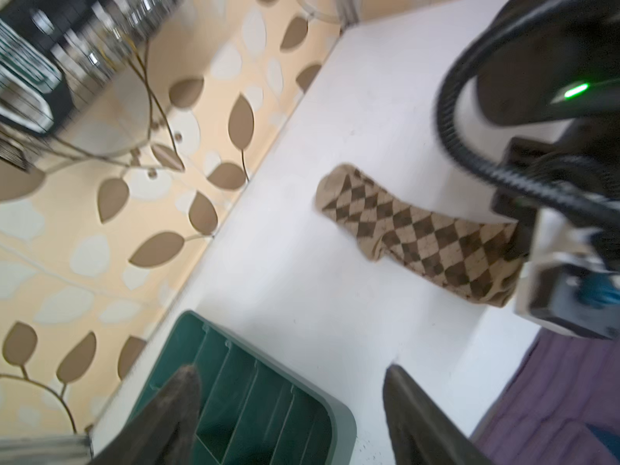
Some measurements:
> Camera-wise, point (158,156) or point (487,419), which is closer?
Point (487,419) is in front.
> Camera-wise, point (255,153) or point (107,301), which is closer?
Point (107,301) is in front.
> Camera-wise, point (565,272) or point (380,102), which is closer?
Point (565,272) is in front.
